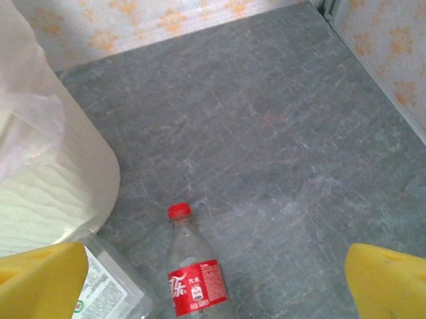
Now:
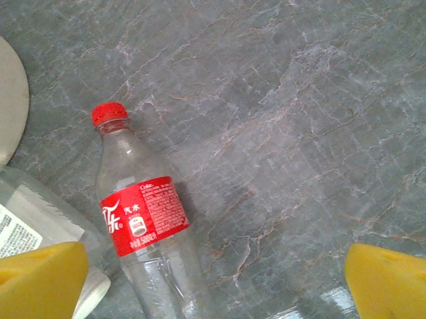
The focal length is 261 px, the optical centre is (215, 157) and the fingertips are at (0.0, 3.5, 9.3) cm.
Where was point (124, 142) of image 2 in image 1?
[189, 232]
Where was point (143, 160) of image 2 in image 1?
[200, 246]
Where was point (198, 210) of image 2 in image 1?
[232, 287]
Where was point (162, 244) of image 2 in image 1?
[209, 310]
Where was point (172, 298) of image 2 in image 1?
out of view
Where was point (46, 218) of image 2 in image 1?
[127, 280]
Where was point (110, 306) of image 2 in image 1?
out of view
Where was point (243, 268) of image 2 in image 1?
out of view
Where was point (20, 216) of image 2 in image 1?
[114, 276]
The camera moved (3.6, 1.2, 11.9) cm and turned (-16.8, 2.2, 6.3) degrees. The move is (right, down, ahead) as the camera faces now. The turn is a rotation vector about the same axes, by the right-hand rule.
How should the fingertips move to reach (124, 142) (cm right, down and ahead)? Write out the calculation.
In image 1: (189, 232)
Lens distortion: small
Corrected for the turn = (189, 232) rotated by (16.8, -2.2, -6.3) degrees = (184, 157)
Parallax in x = 184 - 124 = 60 px
Pixels from centre = 184 - 215 = -31 px
Depth = (focal length * move right - pixels from centre * move ahead) / parallax = (261 * 3.6 - (-31) * 11.9) / 60 = (939.6 - (-368.9)) / 60 = 1308.5 / 60 = 21.8 cm
Right of the camera = (x - centre x) * depth / focal length = (124 - 215) * 21.8 / 261 = -7.6 cm
Down from the camera = (y - centre y) * depth / focal length = (142 - 157) * 21.8 / 261 = -1.3 cm
From the fingertips = (right, down, depth) - fingertips = (-7.6, -1.3, 21.8) - (0.0, 3.5, 9.3) = (-7.6, -4.8, 12.5) cm
Would the fingertips close on that exact spot? no
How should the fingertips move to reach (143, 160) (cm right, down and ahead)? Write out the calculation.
In image 1: (200, 246)
Lens distortion: small
Corrected for the turn = (200, 246) rotated by (16.8, -2.2, -6.3) degrees = (196, 168)
Parallax in x = 196 - 143 = 53 px
Pixels from centre = 196 - 215 = -19 px
Depth = (focal length * move right - pixels from centre * move ahead) / parallax = (261 * 3.6 - (-19) * 11.9) / 53 = (939.6 - (-226.1)) / 53 = 1165.7 / 53 = 22.0 cm
Right of the camera = (x - centre x) * depth / focal length = (143 - 215) * 22.0 / 261 = -6.1 cm
Down from the camera = (y - centre y) * depth / focal length = (160 - 157) * 22.0 / 261 = 0.3 cm
From the fingertips = (right, down, depth) - fingertips = (-6.1, 0.3, 22.0) - (0.0, 3.5, 9.3) = (-6.1, -3.2, 12.7) cm
Would the fingertips close on that exact spot? no
